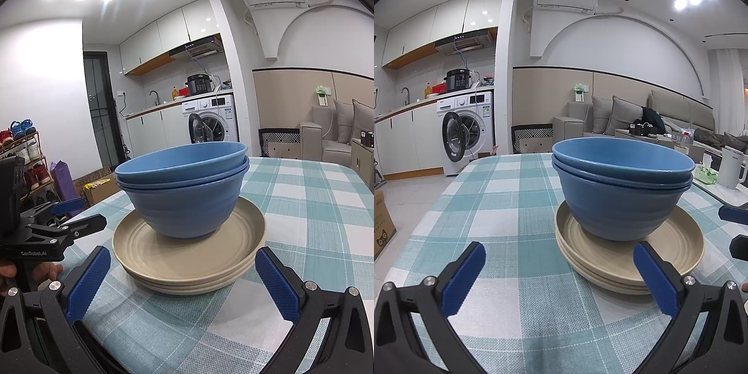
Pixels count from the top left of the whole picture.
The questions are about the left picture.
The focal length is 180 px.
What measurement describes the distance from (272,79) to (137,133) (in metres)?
2.127

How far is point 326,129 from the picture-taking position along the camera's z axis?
140.9 centimetres

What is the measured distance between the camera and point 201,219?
180mm

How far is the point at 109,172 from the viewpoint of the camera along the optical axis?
1.837 m

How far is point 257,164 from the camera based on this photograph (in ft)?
1.828

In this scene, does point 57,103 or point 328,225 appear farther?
point 57,103

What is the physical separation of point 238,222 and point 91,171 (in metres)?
1.852

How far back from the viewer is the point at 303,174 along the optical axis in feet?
1.389

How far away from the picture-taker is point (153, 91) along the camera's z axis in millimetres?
2731

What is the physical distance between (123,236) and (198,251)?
10.8cm

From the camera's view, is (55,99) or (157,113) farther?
(157,113)

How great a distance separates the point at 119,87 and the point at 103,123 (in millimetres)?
696

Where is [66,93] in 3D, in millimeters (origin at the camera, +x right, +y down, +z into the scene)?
(-1219, -983, 1302)

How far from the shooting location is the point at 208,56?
2.002m

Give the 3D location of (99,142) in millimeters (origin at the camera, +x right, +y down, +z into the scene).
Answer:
(-1326, -702, 2399)

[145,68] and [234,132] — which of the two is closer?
[234,132]

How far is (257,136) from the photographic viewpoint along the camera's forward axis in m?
1.940

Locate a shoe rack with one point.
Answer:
[14,144]
